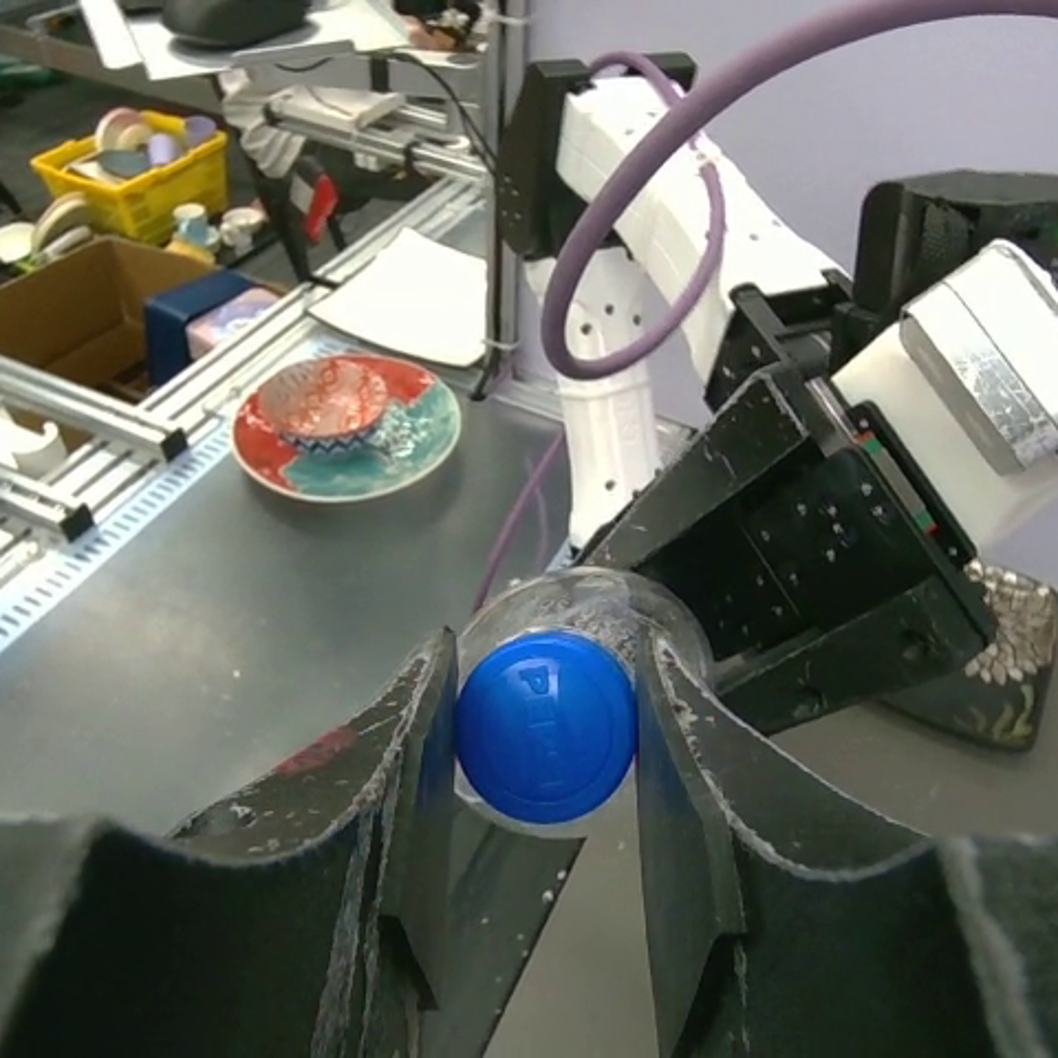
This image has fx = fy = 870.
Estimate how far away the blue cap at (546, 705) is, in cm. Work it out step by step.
Actual size: about 2.9 cm
Edges: (546, 633), (546, 823)
Size in the image = 823 - 633 = 190 px
Depth = focal length * actual size / size in the image = 870 * 2.9 / 190 = 13.3 cm
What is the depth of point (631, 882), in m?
0.581
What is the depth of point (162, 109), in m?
2.835
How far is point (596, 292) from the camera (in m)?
0.523
